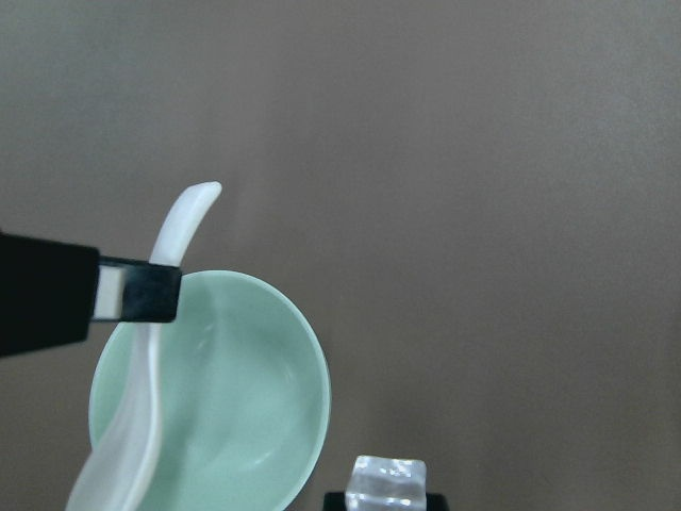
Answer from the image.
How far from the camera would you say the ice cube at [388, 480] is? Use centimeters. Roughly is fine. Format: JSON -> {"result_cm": 13}
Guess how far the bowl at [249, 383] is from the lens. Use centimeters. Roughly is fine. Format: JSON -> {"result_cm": 30}
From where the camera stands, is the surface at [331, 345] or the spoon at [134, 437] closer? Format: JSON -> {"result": "spoon at [134, 437]"}
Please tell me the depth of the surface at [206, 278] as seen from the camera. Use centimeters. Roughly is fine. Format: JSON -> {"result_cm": 27}
